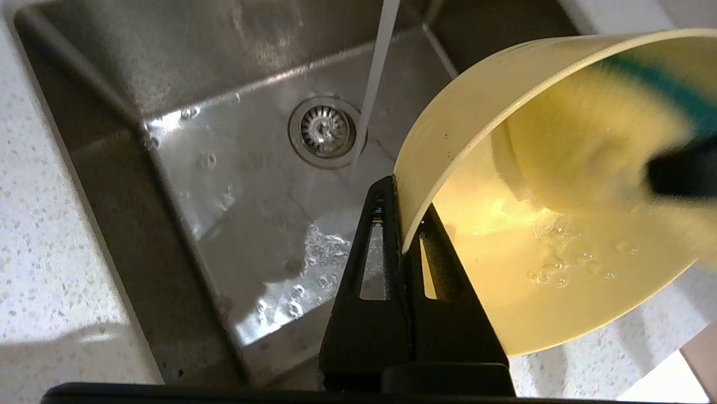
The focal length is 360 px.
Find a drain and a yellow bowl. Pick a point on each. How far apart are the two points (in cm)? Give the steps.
Drain: at (322, 127), depth ≈ 54.3 cm
Yellow bowl: at (506, 217), depth ≈ 18.8 cm
Offset in the image plane ≈ 18.2 cm
Depth offset = 54.3 - 18.8 = 35.5 cm
Total distance = sqrt(offset in the image plane^2 + depth offset^2) = sqrt(18.2^2 + 35.5^2) = 39.9 cm
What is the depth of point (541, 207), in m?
0.187
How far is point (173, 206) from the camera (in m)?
0.485
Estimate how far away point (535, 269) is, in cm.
18.2
